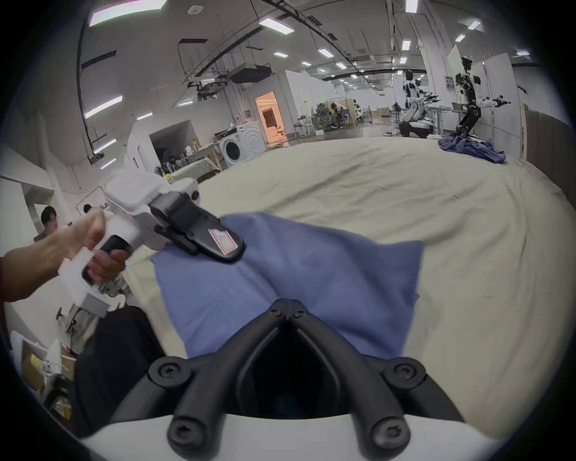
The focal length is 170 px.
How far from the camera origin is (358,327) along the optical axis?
0.333ft

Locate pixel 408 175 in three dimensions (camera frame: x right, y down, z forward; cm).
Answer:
(26.0, -11.8, 29.5)

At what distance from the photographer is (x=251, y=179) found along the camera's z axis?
0.552 metres

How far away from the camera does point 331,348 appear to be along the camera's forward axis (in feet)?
0.203

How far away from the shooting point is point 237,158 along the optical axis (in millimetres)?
2722

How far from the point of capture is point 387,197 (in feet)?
0.810

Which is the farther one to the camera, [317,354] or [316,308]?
[316,308]

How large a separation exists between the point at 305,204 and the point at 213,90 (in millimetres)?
8313

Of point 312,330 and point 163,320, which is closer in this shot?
point 312,330

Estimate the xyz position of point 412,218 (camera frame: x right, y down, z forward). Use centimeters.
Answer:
(16.7, -1.7, 19.0)

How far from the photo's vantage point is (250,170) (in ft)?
2.302

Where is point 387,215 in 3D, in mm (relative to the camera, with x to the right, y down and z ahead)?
(138, -22, 211)

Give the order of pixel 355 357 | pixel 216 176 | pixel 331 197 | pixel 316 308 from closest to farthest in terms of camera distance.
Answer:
pixel 355 357 < pixel 316 308 < pixel 331 197 < pixel 216 176

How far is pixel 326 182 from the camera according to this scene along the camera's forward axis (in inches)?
13.91

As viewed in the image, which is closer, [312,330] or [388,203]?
[312,330]

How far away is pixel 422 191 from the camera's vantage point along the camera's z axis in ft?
0.767

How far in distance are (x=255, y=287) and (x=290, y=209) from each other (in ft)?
0.578

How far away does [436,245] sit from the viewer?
0.470ft

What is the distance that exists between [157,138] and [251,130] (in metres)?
5.397

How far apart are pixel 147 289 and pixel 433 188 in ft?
1.757

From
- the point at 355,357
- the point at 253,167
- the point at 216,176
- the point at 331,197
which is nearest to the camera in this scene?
the point at 355,357

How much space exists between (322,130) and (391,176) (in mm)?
6146

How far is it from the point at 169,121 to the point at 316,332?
7631 millimetres
